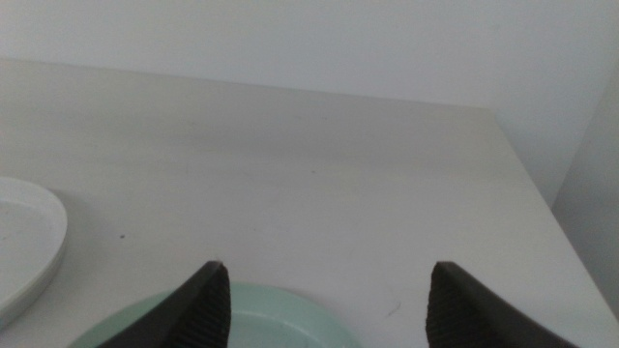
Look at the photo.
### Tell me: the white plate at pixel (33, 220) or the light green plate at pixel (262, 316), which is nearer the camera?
The light green plate

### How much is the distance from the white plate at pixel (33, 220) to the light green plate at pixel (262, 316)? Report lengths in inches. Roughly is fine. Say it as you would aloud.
Eight inches

